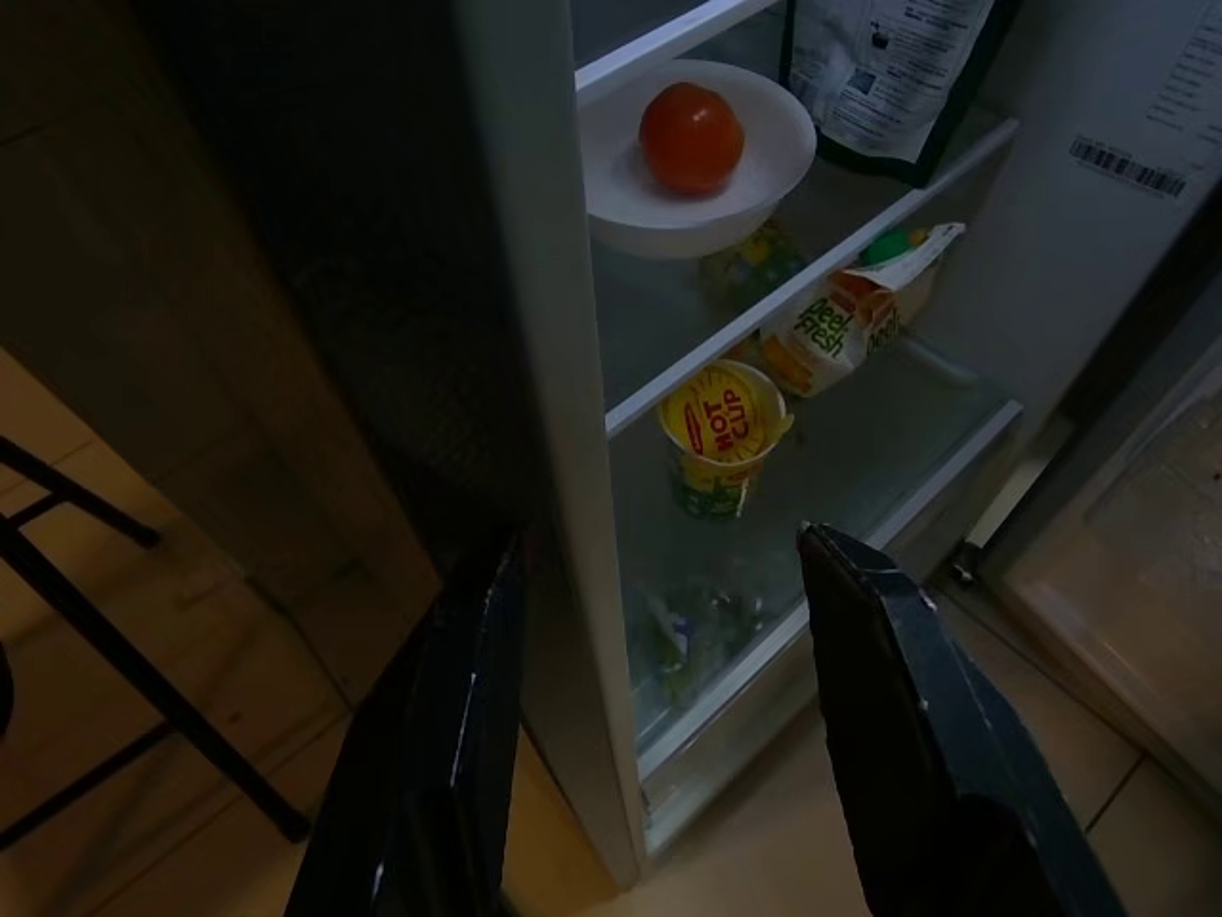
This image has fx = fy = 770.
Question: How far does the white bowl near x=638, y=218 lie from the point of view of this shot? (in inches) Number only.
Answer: 16.7

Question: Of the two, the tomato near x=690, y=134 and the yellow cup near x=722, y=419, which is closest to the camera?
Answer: tomato

